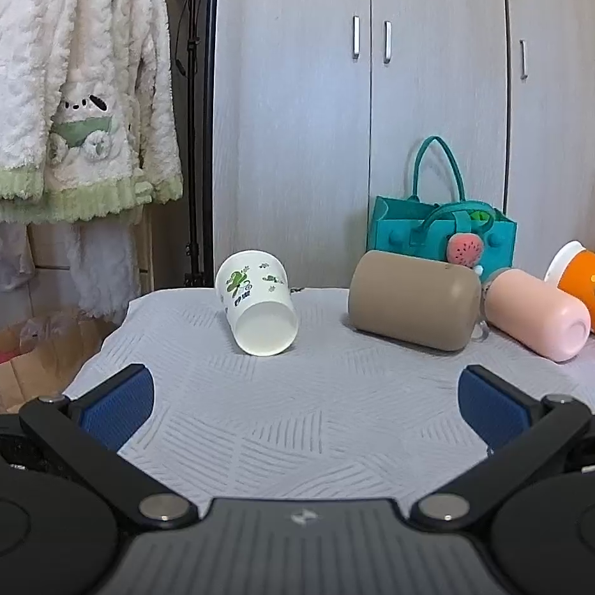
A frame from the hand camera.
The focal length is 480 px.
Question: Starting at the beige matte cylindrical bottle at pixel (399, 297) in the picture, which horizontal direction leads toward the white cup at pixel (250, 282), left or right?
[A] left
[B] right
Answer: [A] left

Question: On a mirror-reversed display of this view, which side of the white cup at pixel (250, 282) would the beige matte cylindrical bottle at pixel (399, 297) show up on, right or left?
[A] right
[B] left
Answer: [B] left

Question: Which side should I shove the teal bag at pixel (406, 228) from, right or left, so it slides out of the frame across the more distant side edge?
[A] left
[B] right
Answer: [B] right

